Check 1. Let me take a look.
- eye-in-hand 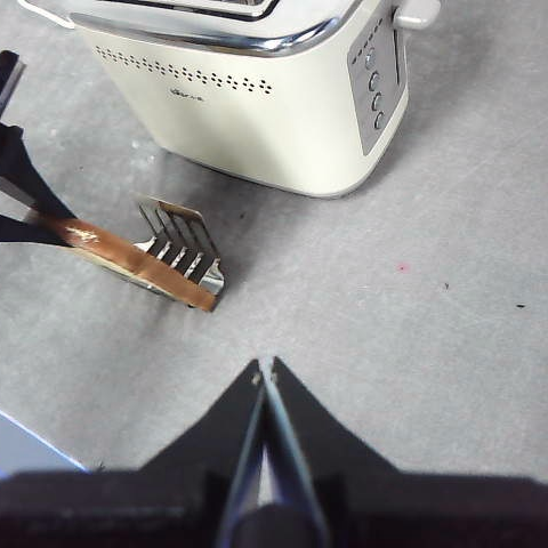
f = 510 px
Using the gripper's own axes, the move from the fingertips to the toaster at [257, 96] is 0.6 centimetres left, 5.6 centimetres up and 28.3 centimetres forward.
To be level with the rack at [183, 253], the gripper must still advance 35.8 centimetres.
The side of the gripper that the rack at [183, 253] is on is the left.
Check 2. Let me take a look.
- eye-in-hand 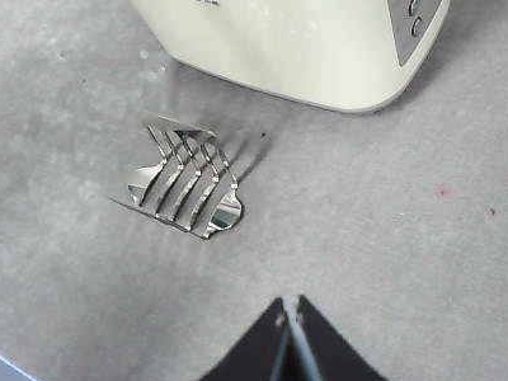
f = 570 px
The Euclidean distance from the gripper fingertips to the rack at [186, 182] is 38.5 centimetres.
